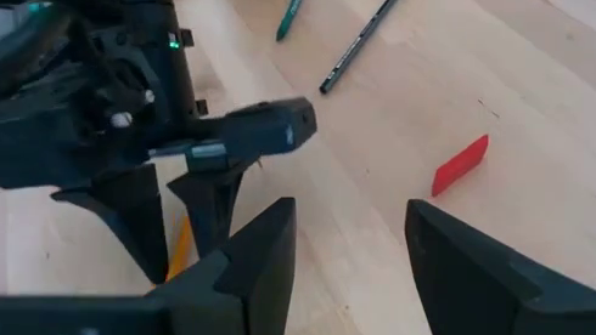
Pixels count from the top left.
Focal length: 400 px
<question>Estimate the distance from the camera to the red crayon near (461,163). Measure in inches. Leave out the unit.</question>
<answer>9.7</answer>
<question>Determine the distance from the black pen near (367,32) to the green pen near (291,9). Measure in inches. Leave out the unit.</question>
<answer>3.1</answer>
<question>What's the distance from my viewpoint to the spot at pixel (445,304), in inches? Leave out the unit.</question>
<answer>3.2</answer>
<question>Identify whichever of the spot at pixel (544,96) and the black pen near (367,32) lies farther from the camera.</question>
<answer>black pen near (367,32)</answer>
